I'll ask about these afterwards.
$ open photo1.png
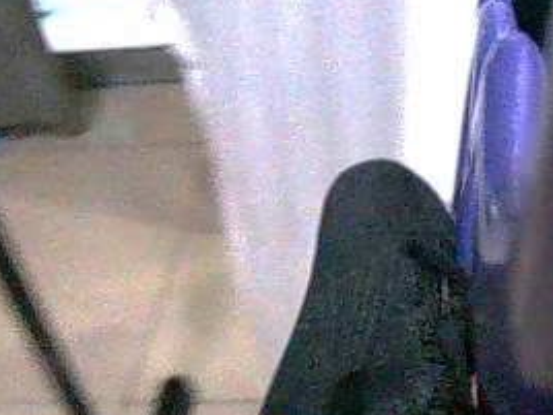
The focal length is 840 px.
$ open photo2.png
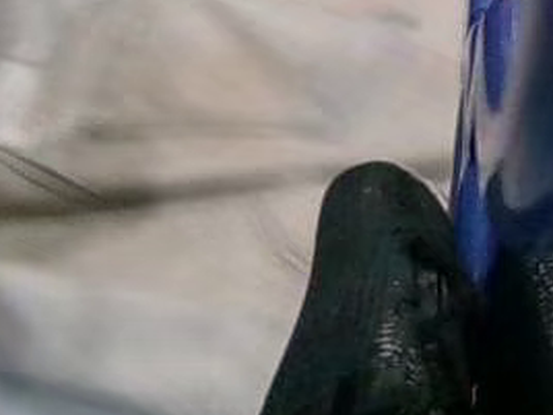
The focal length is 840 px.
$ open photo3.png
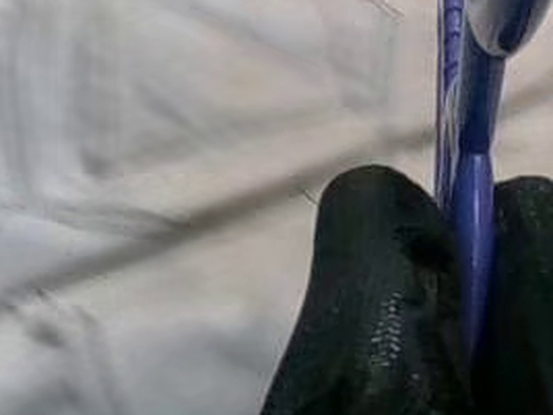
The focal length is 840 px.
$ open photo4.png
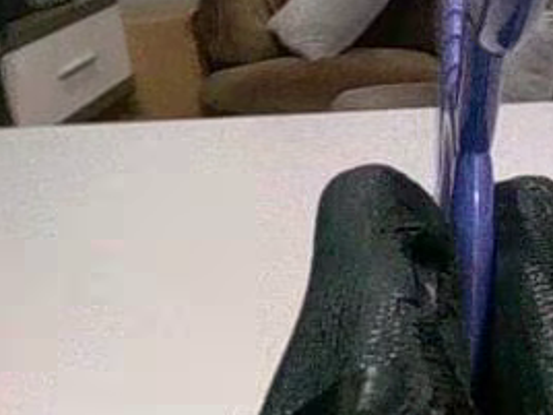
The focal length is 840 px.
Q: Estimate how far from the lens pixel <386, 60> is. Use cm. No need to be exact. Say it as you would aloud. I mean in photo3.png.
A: forty centimetres
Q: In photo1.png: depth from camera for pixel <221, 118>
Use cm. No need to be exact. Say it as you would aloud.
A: sixty-three centimetres
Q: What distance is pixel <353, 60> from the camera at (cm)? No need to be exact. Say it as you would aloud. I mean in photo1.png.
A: forty-six centimetres
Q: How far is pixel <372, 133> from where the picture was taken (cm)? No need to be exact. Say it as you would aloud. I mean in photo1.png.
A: forty-seven centimetres
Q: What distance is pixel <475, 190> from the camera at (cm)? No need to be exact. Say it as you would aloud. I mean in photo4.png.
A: eight centimetres
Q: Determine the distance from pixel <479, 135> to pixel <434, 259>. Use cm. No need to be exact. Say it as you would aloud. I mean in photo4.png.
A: two centimetres
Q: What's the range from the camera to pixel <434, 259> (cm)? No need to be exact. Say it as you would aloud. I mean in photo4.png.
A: eight centimetres
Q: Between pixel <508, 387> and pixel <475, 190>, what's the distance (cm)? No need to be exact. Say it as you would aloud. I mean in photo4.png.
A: two centimetres
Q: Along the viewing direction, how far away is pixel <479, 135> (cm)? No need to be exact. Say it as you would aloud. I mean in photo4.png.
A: nine centimetres
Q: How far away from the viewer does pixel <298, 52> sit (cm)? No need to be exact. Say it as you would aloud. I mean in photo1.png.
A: fifty centimetres
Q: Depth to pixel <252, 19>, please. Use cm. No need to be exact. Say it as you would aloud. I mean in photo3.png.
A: forty-one centimetres
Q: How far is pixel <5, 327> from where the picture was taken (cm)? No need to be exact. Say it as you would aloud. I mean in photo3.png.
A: twenty-nine centimetres
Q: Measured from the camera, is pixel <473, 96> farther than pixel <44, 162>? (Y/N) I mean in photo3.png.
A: N
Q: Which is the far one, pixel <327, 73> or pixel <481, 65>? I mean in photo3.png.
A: pixel <327, 73>
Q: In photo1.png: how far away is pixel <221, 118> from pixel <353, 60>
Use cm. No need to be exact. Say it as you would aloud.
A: nineteen centimetres
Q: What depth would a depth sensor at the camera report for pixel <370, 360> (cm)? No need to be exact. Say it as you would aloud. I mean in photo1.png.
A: seven centimetres
